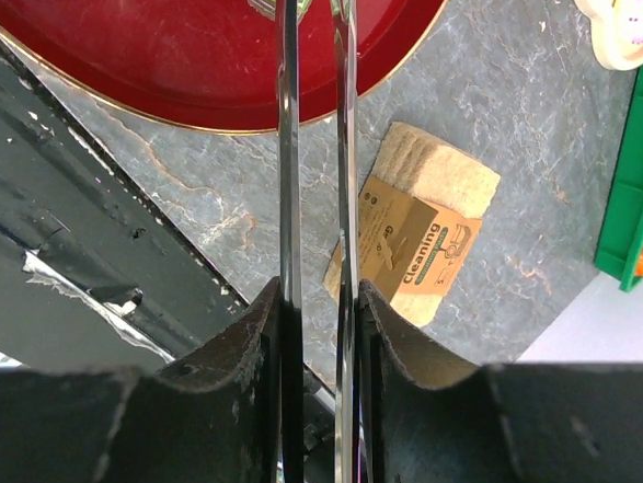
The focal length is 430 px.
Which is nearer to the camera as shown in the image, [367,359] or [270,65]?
[367,359]

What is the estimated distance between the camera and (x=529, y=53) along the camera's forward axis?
38.2cm

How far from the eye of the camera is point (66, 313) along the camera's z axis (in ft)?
0.83

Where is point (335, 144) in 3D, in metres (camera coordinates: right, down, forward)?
(0.010, -0.071, 0.312)

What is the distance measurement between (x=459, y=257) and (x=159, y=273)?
23.8 cm

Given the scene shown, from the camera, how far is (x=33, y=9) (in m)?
0.18

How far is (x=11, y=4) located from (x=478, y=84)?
324 millimetres

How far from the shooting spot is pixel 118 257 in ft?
0.85

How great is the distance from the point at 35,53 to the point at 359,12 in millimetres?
184

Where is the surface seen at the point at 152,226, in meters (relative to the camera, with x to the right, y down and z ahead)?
(-0.103, -0.009, 0.262)

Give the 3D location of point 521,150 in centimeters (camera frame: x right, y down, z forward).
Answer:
(20.9, -9.5, 44.1)

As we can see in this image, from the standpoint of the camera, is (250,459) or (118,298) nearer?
(250,459)

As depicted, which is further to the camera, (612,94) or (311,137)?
(612,94)

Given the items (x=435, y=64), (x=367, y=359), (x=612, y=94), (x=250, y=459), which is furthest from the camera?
(x=612, y=94)

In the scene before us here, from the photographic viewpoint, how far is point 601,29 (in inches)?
15.99

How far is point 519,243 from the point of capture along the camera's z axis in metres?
0.53

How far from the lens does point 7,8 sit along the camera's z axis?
0.18 m

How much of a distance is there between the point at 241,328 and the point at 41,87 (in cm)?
17.9

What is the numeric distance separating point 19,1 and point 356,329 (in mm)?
196

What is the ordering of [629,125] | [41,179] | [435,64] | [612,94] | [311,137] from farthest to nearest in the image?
[629,125]
[612,94]
[435,64]
[311,137]
[41,179]

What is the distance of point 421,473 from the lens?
61 millimetres

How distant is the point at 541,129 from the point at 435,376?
0.45 m

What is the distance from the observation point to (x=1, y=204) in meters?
0.21
